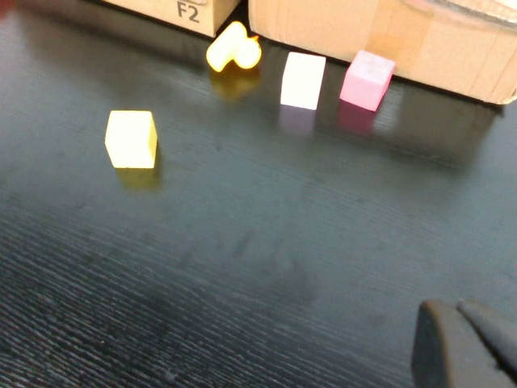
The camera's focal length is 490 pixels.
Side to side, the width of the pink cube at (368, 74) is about 4.0 cm.
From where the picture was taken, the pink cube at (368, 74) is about 46.2 cm away.
